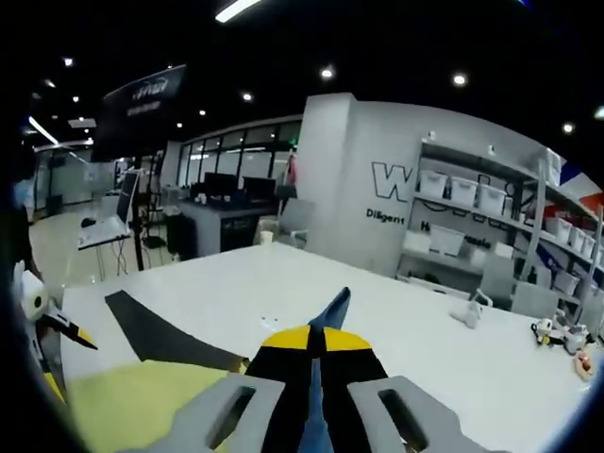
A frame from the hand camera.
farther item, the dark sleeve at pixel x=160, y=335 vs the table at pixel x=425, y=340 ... the table
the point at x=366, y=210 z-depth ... 2596 millimeters
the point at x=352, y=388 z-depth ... 53 millimeters
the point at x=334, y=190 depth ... 2520 millimeters
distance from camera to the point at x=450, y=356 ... 381 millimeters
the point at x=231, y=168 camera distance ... 4488 millimeters
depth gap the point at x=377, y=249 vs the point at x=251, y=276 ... 1850 millimeters
